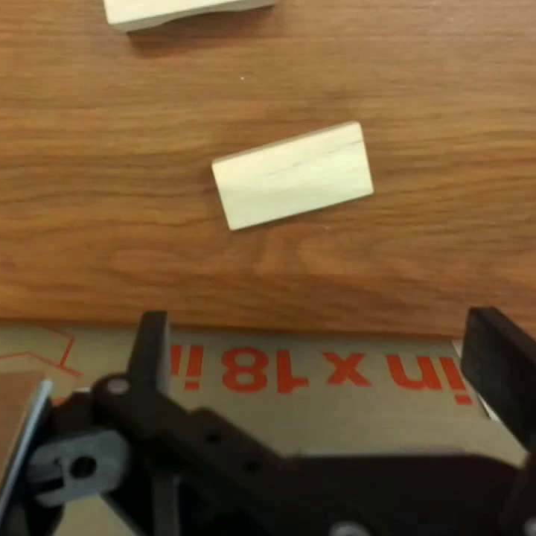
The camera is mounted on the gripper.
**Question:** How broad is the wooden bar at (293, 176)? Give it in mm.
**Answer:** Roughly 31 millimeters.

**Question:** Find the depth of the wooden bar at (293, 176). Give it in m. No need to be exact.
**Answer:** Its depth is about 0.23 meters.

